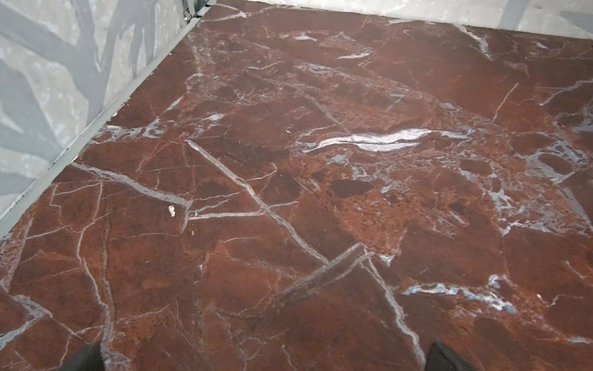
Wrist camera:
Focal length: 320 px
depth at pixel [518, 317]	18 cm.
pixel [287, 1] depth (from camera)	42 cm.
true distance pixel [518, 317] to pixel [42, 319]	25 cm.
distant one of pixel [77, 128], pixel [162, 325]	Pixel [77, 128].
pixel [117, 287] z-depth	18 cm.
